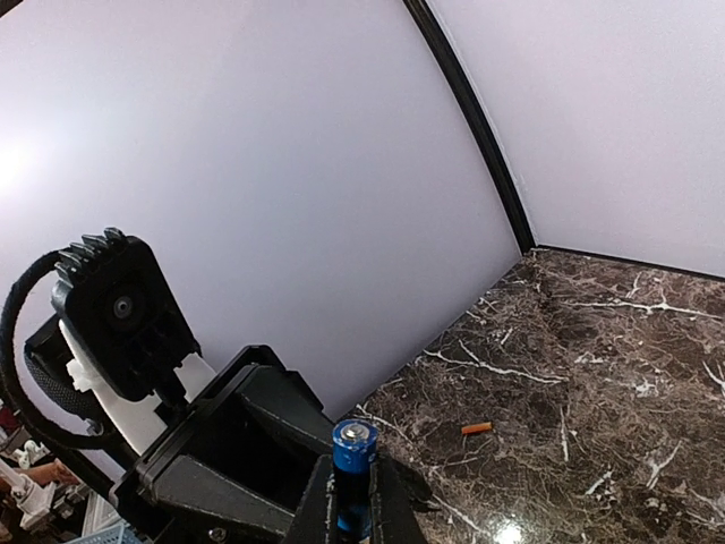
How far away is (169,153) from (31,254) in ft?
0.91

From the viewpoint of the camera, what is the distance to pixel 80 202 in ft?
1.59

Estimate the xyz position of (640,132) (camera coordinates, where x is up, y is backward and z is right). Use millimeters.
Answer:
(220, -462, 450)

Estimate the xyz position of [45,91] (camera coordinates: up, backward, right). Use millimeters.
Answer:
(284, -428, -478)

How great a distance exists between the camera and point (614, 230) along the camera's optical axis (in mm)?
614

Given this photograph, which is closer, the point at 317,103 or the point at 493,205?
the point at 317,103

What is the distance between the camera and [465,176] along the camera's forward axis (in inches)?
30.63

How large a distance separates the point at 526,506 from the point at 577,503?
0.06m

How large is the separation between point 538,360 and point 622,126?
400 mm

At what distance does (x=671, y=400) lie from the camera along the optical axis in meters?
0.35

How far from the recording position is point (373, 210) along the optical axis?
69.4 centimetres

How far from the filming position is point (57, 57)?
42.4 cm

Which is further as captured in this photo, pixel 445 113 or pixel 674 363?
pixel 445 113

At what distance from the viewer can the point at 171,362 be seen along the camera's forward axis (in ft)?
0.42

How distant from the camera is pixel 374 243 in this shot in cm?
70.3

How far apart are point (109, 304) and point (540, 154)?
76.9cm

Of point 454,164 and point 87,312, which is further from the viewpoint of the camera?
point 454,164

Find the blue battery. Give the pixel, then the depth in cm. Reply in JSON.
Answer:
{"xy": [354, 448], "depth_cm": 8.1}
